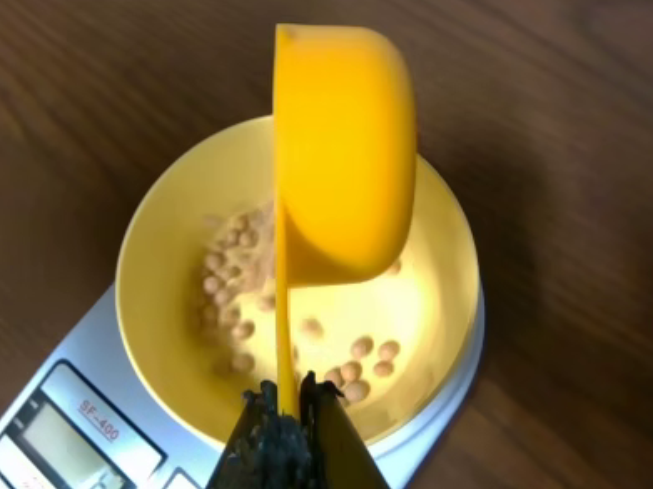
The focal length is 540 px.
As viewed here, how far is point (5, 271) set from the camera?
0.274m

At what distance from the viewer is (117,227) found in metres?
0.280

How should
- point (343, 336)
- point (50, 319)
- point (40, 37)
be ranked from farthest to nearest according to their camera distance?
point (40, 37)
point (50, 319)
point (343, 336)

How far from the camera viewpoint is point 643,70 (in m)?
0.301

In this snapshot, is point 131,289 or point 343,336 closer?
point 131,289

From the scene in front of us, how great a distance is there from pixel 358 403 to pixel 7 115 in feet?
0.894

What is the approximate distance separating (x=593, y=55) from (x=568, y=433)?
7.86 inches

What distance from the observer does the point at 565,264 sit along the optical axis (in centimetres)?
26.1

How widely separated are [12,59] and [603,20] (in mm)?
357

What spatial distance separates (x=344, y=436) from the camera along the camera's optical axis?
0.077 meters

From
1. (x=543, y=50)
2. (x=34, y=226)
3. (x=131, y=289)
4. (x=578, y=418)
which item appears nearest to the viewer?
(x=131, y=289)

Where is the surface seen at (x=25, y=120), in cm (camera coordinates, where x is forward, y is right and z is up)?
(31.1, -18.2, 7.5)

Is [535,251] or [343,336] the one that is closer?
[343,336]

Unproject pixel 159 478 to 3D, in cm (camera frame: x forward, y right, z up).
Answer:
(21.2, -6.7, -9.4)

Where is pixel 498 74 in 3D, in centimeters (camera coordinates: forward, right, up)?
(30.5, 9.3, 9.3)

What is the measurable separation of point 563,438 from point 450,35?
0.717ft

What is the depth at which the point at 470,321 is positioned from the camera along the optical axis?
16.7 cm

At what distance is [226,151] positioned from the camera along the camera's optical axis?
0.201 metres

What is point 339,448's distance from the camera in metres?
0.073

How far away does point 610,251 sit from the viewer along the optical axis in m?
0.263

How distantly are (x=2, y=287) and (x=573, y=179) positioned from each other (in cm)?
29.7

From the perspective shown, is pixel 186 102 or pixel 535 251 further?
pixel 186 102

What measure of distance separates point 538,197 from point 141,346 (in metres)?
0.201
